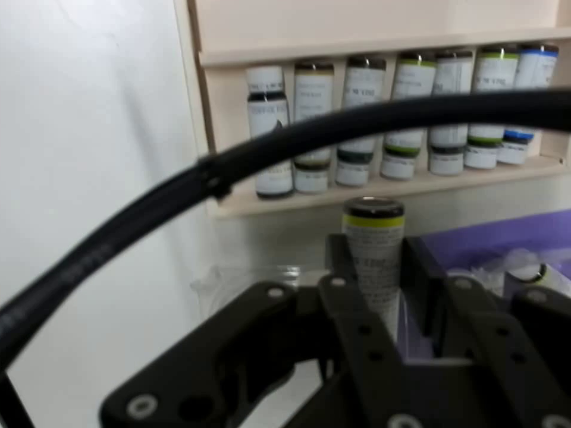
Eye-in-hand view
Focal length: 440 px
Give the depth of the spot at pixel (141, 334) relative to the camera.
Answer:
309 mm.
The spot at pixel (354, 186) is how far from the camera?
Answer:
287 mm.
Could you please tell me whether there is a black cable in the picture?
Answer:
Yes, a thick black cable curves across the picture.
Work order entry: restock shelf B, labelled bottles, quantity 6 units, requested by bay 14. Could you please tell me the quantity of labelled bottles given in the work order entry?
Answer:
6 units
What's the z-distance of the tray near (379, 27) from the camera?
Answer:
270 mm.
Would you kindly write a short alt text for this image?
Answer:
A black robotic gripper holds a labelled bottle in front of a wooden shelf of similar bottles.
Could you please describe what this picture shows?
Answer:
A black gripper is holding a small bottle with a white label and a yellow-green band, below a pale wooden shelf lined with similar bottles, with something purple on the right.
